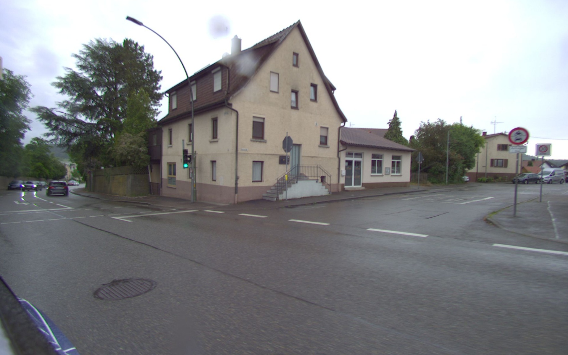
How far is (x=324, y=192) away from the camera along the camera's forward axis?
1914cm

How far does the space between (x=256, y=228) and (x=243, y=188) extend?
2.43 meters

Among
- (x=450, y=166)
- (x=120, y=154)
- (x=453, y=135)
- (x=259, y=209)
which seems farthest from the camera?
(x=453, y=135)

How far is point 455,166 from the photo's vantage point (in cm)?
3345

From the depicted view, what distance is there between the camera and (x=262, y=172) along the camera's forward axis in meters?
17.5

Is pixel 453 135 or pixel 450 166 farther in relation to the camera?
pixel 453 135

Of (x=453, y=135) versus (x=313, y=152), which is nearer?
(x=313, y=152)

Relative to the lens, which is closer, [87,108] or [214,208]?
[214,208]

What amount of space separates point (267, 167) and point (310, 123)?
4.61m

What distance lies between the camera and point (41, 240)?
7838 mm

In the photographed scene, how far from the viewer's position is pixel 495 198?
18891 millimetres

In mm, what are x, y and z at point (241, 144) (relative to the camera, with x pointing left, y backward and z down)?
(2105, -16453, -1746)

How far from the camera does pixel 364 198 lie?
63.5 feet

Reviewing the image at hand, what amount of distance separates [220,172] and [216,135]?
7.06 feet

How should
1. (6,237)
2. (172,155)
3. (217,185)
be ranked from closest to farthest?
1. (6,237)
2. (217,185)
3. (172,155)

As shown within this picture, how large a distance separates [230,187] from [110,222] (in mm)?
6303

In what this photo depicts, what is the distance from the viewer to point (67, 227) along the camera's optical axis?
9976mm

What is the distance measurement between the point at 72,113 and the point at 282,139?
93.0ft

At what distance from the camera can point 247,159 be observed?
54.5ft

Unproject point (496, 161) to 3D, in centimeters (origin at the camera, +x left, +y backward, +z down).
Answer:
(-3565, -4859, -234)

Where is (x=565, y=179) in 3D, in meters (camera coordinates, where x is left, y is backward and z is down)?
(-43.66, -45.05, 0.43)

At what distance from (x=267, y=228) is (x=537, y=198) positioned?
17.1 meters

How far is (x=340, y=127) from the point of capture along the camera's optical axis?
21.6m
